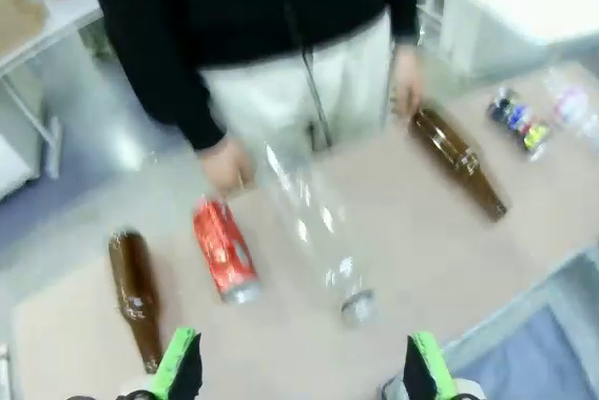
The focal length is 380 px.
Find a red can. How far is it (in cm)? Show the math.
Position in the image: (224, 250)
Edge pixels: (203, 197), (245, 299)
Span in pixels = √((245 − 203)² + (299 − 197)²) = 110 px
Physical span ≈ 14.5 cm
Distance = focal length × physical span ÷ span in pixels = 380 × 14.5 ÷ 110 = 50.1 cm
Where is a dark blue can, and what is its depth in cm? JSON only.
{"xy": [516, 118], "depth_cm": 49.5}
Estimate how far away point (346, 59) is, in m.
0.598
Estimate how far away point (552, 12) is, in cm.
68.3
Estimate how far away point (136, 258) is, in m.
0.479
